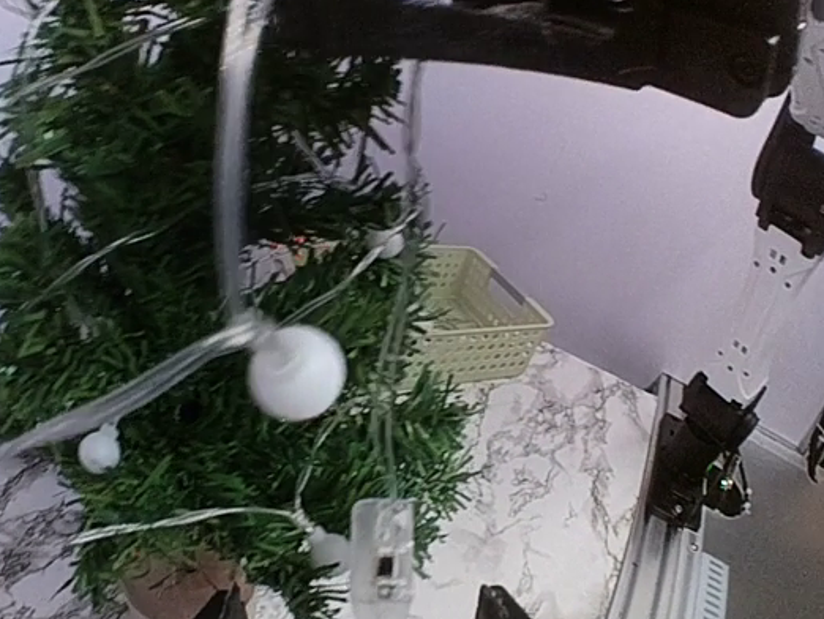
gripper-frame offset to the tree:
left 84 mm, then up 38 mm, then forward 88 mm
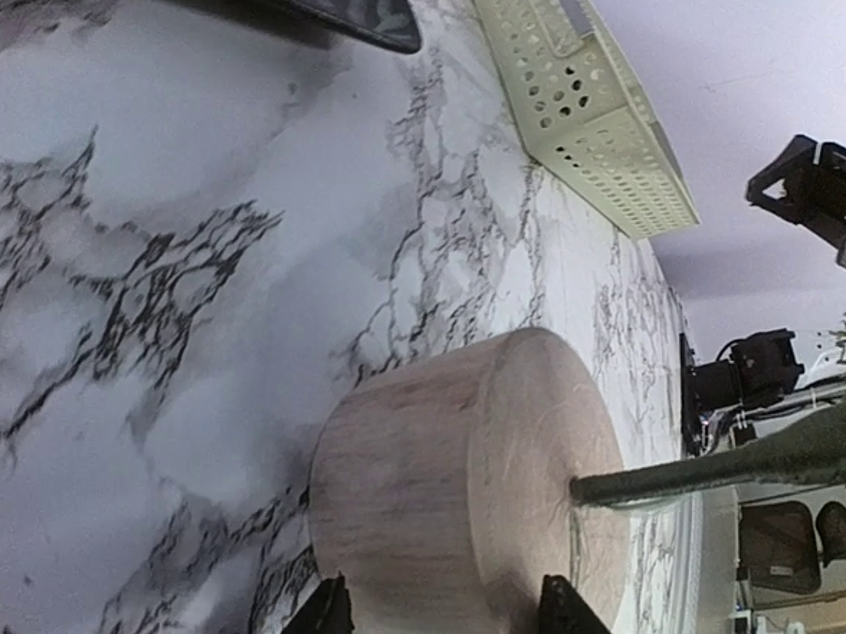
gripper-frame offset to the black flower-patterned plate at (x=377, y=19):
left 27 mm, then up 140 mm, then forward 146 mm
